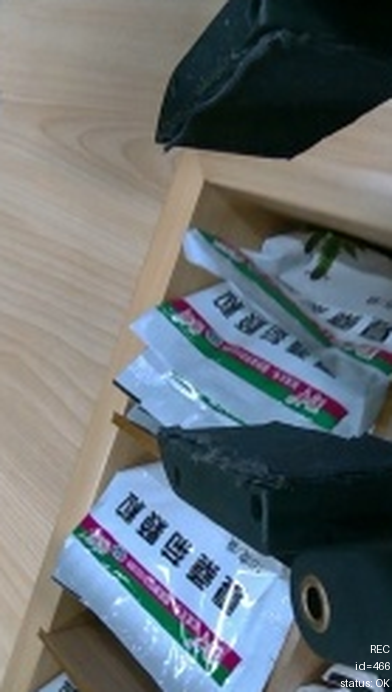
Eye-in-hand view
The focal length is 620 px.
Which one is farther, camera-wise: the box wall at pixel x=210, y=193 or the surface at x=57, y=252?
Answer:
Comparing the surface at x=57, y=252 and the box wall at pixel x=210, y=193, the more distant object is the surface at x=57, y=252.
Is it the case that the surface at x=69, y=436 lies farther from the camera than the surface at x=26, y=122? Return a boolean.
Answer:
False
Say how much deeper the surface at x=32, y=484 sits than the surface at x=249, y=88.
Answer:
In this image, the surface at x=32, y=484 is behind the surface at x=249, y=88 by roughly 9.2 in.
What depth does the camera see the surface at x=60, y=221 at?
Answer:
The surface at x=60, y=221 lies at roughly 12.8 in from the camera.
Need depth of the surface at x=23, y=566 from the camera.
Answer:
The z-distance from the camera to the surface at x=23, y=566 is 12.5 in.
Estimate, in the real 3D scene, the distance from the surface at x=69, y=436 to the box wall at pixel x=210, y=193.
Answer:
The straight-line distance between the surface at x=69, y=436 and the box wall at pixel x=210, y=193 is 7.1 in.
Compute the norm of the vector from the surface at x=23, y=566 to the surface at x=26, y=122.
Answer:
Taking depth into account, the surface at x=23, y=566 and the surface at x=26, y=122 are 9.7 in apart.
